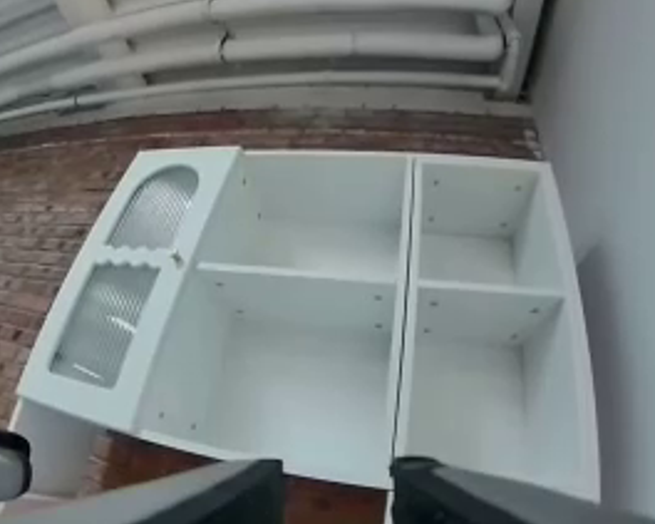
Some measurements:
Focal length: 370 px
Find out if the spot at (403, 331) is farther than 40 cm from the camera yes
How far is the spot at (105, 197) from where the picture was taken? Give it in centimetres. Somewhere near 131.8 cm.
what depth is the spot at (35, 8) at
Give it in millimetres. 1462 mm.
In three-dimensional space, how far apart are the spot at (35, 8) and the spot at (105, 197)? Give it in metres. They're about 1.280 m apart.
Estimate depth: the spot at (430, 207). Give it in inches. About 34.5 in from the camera.
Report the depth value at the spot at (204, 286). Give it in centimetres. 74.5 cm from the camera.
